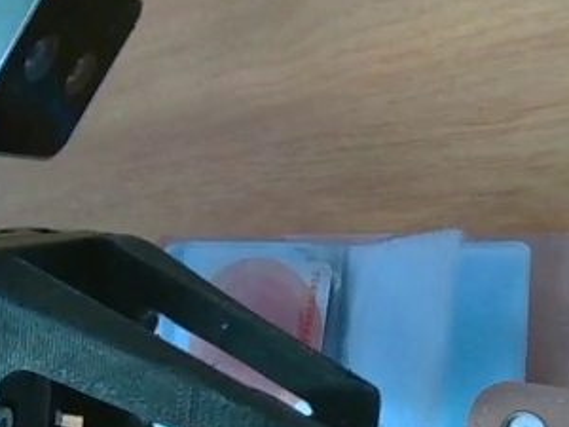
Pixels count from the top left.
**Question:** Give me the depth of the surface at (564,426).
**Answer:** about 17.0 cm

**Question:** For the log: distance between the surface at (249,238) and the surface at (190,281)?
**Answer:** about 8.8 cm

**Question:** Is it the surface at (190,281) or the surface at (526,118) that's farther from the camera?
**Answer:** the surface at (526,118)

